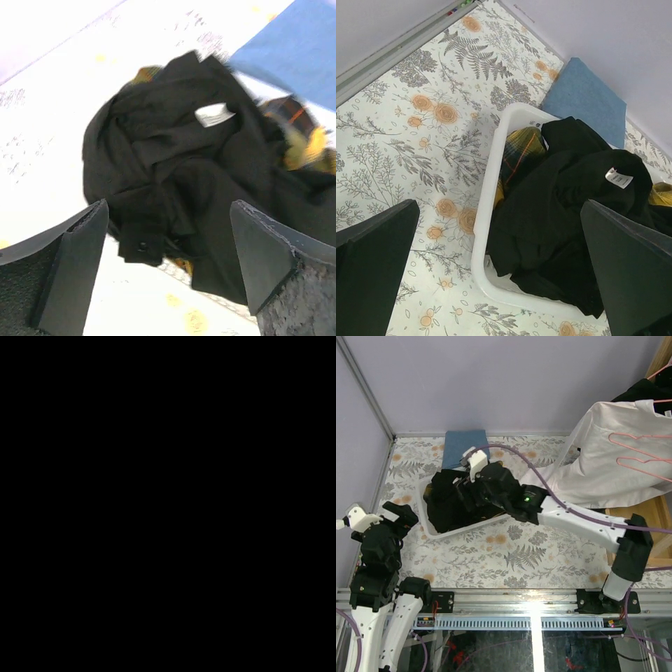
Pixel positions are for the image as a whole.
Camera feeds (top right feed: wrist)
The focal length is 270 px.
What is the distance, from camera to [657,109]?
67.2 cm

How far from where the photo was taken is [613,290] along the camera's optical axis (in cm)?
10.8

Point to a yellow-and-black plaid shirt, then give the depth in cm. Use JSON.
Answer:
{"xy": [517, 156], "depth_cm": 35.5}

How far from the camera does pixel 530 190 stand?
29.9 centimetres

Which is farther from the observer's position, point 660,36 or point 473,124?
point 660,36

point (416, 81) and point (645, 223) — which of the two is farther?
point (416, 81)

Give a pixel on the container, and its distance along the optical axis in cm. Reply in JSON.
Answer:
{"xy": [489, 183], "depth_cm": 31.4}

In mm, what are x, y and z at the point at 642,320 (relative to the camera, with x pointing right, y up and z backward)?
(45, -49, -86)

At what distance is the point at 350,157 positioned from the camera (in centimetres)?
35.7

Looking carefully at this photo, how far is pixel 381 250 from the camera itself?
106 mm

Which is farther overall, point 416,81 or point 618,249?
point 416,81

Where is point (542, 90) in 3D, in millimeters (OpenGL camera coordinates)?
(84, 167, -588)

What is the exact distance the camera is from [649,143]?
0.705 metres

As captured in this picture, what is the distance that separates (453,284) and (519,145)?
202mm

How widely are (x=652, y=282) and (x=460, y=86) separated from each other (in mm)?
462

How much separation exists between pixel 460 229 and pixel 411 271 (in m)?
0.083

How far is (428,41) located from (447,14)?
103 mm

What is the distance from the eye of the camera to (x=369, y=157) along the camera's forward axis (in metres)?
0.368

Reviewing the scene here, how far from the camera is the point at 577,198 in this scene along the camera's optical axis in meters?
0.309
